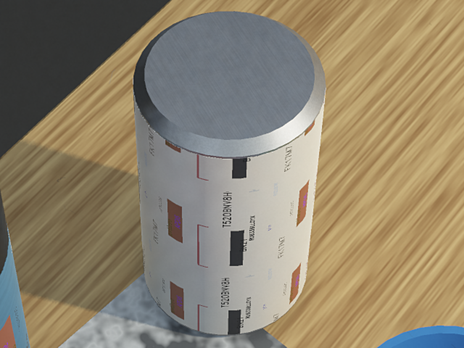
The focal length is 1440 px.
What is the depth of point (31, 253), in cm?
59.0
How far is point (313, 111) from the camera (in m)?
0.483
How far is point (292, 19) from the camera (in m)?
0.672
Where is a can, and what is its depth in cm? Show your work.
Position in the image: (227, 168)
Opposite edges: (137, 164), (316, 182)
Size in pixels = √((316 - 137)² + (182 - 164)²) = 180 px
Actual size ≈ 6.4 cm
Distance = focal length · actual size / size in pixels = 1440 · 6.4 / 180 = 51.2 cm
